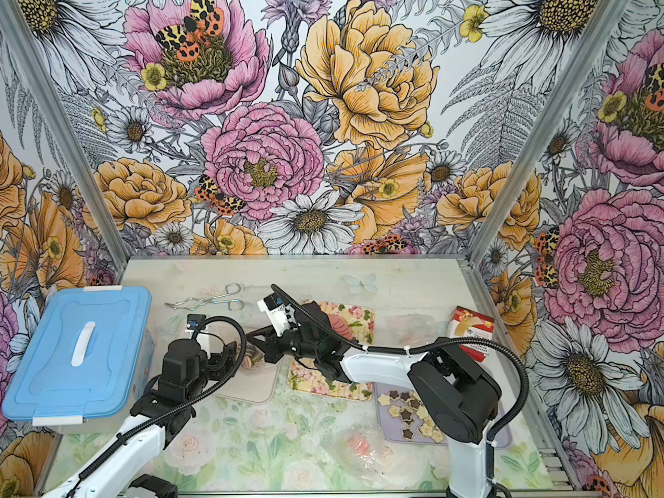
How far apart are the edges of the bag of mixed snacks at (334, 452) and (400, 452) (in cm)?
15.7
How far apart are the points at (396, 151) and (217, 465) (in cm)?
90.8
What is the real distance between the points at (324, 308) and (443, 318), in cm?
34.7
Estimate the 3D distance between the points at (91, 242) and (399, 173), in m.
0.918
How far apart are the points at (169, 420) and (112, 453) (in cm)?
9.8
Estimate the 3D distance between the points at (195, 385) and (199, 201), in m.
0.628
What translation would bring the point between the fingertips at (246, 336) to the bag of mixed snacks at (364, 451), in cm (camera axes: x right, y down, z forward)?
26.5, 24.0, -7.8
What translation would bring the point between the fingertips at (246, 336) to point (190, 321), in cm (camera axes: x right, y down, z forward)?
-9.3, -4.9, -15.9
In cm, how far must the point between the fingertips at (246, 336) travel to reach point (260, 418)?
20.2
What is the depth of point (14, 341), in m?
0.780
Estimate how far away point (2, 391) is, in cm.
74.3
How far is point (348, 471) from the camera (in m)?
0.808
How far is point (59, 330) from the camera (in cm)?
84.2
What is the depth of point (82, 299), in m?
0.908
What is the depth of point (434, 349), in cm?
56.5
